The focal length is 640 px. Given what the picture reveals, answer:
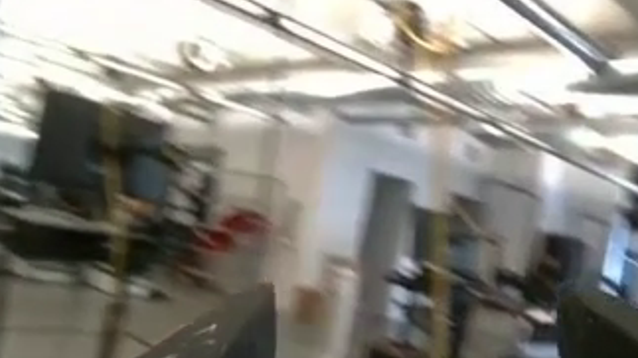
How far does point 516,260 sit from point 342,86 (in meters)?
2.007

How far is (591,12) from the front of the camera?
4.259 m

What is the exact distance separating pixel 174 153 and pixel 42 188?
0.553m

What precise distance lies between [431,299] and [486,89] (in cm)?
183.3

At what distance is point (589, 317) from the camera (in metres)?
0.090

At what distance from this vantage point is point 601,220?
197.14 inches

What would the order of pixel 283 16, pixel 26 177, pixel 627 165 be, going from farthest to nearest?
pixel 627 165 → pixel 283 16 → pixel 26 177

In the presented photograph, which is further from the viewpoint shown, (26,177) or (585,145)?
(585,145)

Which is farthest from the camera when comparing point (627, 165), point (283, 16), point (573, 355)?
point (627, 165)

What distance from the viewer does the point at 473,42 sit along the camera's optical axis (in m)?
5.266

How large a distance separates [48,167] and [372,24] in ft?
10.599

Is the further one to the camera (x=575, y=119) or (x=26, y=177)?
(x=575, y=119)

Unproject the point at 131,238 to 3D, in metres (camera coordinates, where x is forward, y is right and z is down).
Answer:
(2.667, -0.766, 0.246)

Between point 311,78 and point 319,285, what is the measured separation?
171.0 centimetres

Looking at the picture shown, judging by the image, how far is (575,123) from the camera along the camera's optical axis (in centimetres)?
514.8

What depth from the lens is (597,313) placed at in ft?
0.291

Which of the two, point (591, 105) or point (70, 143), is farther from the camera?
point (591, 105)

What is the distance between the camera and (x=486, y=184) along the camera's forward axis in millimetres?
5217

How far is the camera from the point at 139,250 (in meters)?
2.708

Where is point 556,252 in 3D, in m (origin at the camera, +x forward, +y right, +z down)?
(5.028, 1.913, 0.589)

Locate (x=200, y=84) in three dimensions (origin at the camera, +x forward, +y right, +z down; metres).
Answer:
(5.259, -0.943, -0.756)

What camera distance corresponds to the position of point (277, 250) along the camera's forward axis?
206.80 inches

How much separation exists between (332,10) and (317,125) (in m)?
0.956
